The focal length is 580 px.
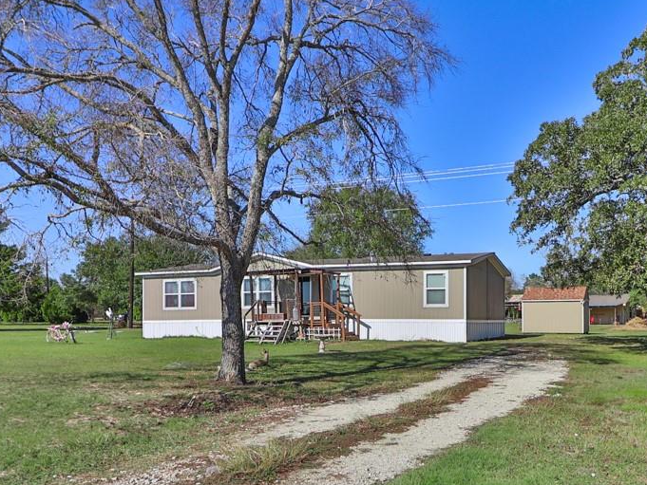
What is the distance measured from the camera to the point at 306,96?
11631 millimetres

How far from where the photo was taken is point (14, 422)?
22.3 feet

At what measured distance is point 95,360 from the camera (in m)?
15.0

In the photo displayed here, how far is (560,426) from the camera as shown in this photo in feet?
21.1

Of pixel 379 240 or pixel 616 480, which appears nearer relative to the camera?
pixel 616 480

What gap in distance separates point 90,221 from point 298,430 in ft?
14.1

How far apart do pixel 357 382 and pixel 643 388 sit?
4916 millimetres

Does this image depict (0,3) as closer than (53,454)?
No

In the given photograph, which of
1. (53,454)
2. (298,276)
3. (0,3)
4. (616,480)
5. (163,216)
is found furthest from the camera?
(298,276)

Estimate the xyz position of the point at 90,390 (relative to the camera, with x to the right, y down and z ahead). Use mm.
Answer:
(-3705, 2375, 9402)

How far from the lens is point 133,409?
7.74m

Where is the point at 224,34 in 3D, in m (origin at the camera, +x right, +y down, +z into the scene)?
(-1.75, -3.72, 10.74)

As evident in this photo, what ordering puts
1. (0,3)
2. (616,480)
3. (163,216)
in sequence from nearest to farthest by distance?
(616,480) < (163,216) < (0,3)

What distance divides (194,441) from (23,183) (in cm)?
432

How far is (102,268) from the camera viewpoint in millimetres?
44186

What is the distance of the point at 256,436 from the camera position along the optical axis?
6.28 m

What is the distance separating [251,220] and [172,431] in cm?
450

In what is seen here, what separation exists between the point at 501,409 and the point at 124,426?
4806 millimetres

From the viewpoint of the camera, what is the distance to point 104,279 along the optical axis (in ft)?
156

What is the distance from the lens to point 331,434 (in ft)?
20.6

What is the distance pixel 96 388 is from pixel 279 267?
14.5 meters

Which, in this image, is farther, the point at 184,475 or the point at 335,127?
the point at 335,127

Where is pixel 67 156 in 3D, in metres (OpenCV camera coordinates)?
(-3.24, -1.09, 7.67)
